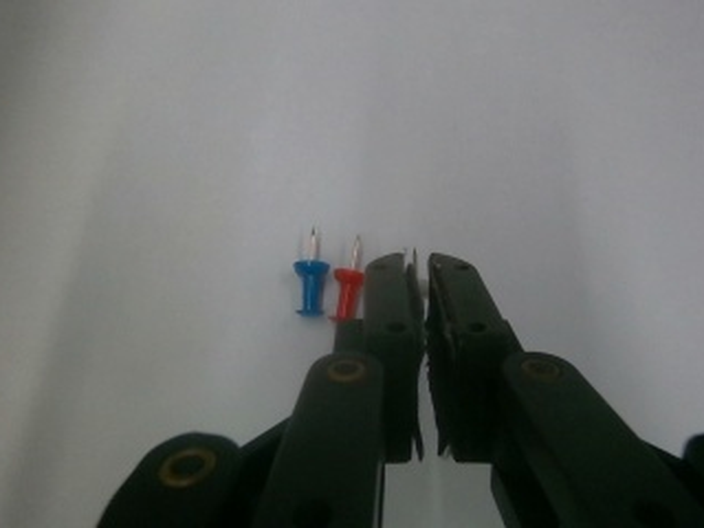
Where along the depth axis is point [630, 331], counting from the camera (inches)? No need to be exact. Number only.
5

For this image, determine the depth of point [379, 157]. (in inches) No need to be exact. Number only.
5

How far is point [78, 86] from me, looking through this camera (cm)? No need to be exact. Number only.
13

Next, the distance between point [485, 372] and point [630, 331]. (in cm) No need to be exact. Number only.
8

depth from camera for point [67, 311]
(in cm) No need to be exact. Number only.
11

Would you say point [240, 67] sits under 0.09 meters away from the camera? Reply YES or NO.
NO

